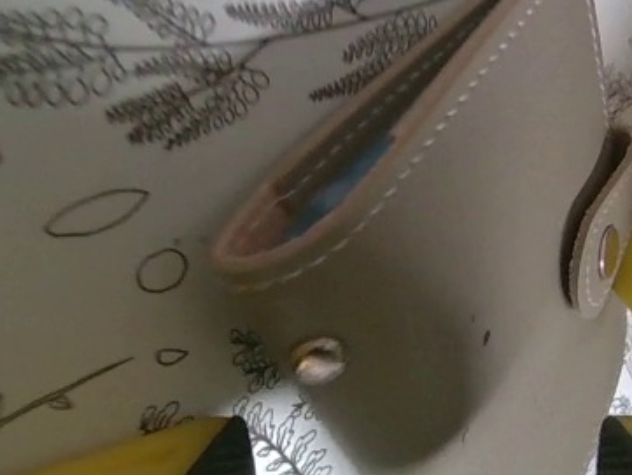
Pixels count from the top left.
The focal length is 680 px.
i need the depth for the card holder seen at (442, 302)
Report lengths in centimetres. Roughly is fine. 9 cm.
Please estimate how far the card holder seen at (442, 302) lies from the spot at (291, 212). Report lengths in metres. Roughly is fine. 0.02 m.
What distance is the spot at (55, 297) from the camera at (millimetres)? 80 mm.
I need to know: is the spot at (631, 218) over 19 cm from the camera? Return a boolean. False
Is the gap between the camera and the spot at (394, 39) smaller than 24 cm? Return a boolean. True
